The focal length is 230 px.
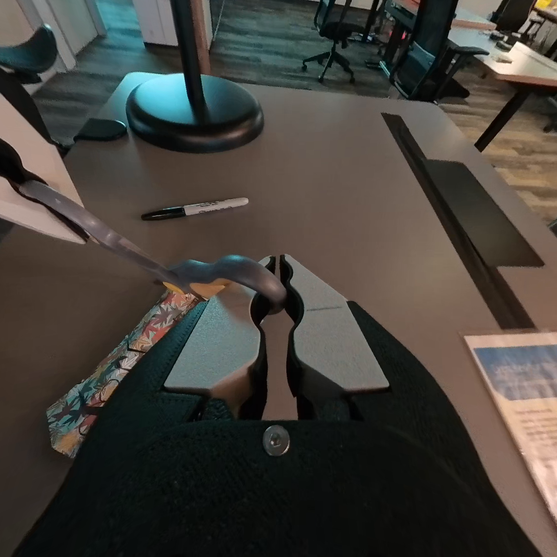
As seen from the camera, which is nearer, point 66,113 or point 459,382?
point 459,382

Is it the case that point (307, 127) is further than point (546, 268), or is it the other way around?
point (307, 127)

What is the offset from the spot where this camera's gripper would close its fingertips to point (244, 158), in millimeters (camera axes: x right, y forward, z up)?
(-57, 244, 191)

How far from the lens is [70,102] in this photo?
6.580ft

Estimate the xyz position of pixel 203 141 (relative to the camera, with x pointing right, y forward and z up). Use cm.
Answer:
(-12.3, 38.3, 22.5)

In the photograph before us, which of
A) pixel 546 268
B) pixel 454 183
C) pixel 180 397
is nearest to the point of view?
pixel 180 397

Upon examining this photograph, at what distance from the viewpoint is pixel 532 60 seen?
1755 millimetres

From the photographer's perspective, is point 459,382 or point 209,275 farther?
point 459,382

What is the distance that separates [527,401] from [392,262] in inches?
7.37

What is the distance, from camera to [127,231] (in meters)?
0.288

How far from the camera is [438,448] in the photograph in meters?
0.052

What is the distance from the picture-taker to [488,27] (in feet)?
7.129

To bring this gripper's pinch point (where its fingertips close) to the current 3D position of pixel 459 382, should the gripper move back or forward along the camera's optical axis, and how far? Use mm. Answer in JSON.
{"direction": "forward", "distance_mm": 79}

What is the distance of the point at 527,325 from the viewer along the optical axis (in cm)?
27.5

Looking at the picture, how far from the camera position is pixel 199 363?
0.234 ft

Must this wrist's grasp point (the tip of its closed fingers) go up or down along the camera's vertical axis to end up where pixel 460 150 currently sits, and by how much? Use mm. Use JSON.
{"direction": "up", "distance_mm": 255}

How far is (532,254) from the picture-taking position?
1.125ft

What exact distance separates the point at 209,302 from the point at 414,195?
16.37 inches

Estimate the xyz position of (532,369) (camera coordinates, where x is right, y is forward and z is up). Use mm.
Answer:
(268, 246, -96)

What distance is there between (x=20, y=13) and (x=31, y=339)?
3.346 meters

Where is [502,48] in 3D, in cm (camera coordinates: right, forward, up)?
(177.1, 184.4, 181.9)

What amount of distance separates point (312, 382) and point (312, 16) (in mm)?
6762

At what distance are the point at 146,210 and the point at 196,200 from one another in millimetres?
66

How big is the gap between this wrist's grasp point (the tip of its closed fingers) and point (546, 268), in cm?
41.8

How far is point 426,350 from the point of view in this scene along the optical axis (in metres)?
0.247

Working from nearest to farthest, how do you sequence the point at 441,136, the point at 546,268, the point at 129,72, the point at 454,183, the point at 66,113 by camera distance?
the point at 546,268, the point at 454,183, the point at 441,136, the point at 66,113, the point at 129,72

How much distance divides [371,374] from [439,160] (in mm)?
553
